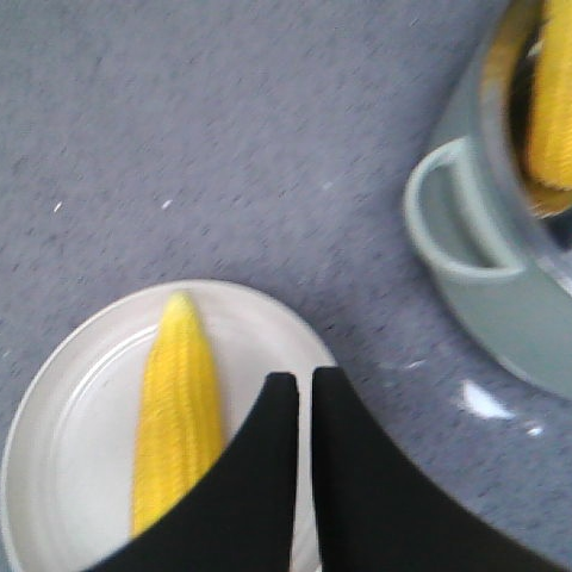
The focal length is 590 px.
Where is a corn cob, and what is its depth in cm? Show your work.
Position in the image: (179, 440)
Endpoints: (141, 413), (219, 419)
Size in pixels = √((219 − 141)² + (419 − 413)²) = 78 px
Real size ≈ 4.1 cm
Depth = focal length × real size ÷ size in pixels = 590 × 4.1 ÷ 78 = 31.0 cm
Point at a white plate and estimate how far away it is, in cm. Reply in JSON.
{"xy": [68, 455], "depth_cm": 33.2}
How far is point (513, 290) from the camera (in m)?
0.277
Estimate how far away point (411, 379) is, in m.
0.363
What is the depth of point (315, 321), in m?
0.374
